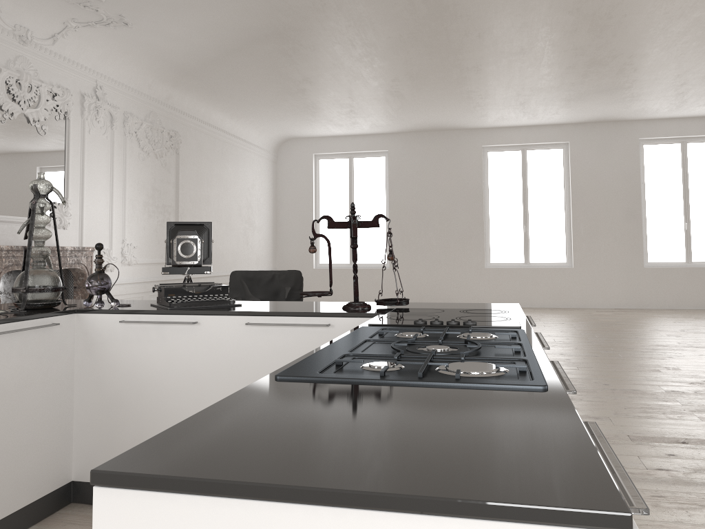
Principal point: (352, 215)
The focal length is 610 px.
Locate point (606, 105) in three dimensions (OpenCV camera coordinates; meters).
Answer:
(4.63, -2.02, 11.12)

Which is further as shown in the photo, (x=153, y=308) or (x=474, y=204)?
(x=474, y=204)

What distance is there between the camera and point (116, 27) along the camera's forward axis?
7.11 metres

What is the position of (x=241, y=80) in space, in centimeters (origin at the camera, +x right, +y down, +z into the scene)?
(-170, -208, 935)

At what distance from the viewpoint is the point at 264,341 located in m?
2.64

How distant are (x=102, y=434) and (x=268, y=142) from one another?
11.0 m

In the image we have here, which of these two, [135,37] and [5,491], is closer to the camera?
[5,491]

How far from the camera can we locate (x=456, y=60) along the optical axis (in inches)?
333

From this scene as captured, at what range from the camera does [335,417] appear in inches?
36.0

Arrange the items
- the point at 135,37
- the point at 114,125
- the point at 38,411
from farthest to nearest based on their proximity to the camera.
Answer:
the point at 114,125
the point at 135,37
the point at 38,411

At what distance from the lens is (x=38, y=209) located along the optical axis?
2909mm

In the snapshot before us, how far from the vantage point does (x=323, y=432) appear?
837mm

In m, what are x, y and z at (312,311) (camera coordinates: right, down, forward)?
(-0.17, 0.41, 2.62)

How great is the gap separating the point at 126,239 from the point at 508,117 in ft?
24.9

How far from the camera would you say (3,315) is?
8.48 feet

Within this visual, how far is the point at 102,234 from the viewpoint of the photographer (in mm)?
7764

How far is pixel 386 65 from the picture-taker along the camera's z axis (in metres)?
8.66

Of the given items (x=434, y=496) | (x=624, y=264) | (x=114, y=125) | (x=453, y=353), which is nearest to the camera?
(x=434, y=496)

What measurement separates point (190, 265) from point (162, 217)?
2.96m

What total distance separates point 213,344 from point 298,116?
9.44 meters

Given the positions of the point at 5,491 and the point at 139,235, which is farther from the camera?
the point at 139,235

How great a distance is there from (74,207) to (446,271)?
8.04 m

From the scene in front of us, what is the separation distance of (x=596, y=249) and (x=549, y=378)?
1220 centimetres
